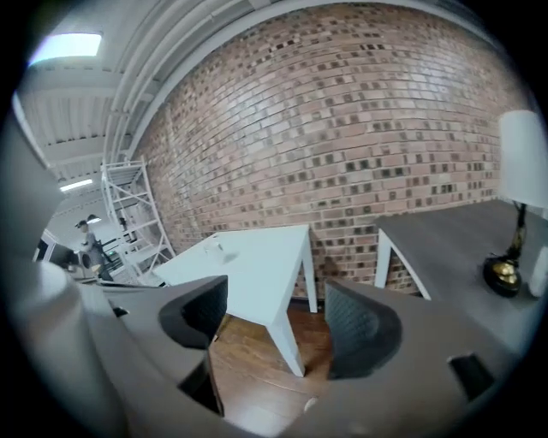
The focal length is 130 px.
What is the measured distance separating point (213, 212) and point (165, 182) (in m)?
0.860

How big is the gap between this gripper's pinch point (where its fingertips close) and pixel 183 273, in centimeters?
63.1

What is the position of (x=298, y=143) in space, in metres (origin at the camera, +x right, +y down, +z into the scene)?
(0.127, -0.404, 0.647)

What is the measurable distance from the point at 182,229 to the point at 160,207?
22.82 inches

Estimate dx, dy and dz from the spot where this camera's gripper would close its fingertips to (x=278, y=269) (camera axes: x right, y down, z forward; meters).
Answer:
(0.019, 0.131, 0.319)

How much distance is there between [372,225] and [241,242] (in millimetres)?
762

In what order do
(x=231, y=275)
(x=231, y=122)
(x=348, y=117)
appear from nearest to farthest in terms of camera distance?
(x=231, y=275) < (x=348, y=117) < (x=231, y=122)

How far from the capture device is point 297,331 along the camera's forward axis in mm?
785

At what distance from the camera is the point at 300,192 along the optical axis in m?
0.732

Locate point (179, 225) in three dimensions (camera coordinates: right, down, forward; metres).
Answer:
(-1.167, 0.107, 1.358)

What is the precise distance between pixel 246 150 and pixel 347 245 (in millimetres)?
873

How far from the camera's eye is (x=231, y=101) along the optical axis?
26.84 inches

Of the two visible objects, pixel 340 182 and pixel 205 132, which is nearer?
pixel 340 182

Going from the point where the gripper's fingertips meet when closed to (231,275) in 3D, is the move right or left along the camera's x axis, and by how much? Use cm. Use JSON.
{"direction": "left", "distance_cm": 15.6}

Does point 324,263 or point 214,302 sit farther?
point 324,263

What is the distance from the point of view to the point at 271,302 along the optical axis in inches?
11.75

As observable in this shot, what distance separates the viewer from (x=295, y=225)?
0.807 metres

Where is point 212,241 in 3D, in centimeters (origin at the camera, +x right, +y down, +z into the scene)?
(-45.5, 18.2, 87.6)

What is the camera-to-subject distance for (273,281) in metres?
0.376

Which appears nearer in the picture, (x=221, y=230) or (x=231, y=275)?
(x=231, y=275)

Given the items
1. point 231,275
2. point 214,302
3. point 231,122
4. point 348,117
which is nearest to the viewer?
point 214,302

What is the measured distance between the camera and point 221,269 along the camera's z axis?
0.495m

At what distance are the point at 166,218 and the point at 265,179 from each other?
160.7 centimetres

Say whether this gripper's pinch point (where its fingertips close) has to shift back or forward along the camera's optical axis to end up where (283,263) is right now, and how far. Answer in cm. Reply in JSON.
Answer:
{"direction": "forward", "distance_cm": 34.5}

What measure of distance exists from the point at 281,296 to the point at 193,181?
117.7cm

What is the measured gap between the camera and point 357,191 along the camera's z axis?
2.014 ft

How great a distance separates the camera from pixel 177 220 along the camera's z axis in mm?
1340
